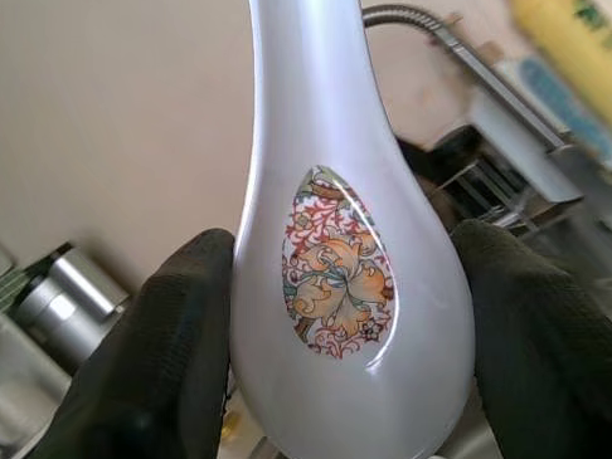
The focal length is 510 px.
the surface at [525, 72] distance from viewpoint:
0.421 m
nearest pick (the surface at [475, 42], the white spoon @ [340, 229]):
The white spoon @ [340, 229]
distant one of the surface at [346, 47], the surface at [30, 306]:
The surface at [30, 306]
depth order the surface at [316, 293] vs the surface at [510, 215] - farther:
The surface at [510, 215]
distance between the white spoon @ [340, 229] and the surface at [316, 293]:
0.012 m
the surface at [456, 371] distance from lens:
0.089 m
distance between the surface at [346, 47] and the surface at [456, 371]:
0.060 m
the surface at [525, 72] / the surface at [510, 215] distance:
0.130 m
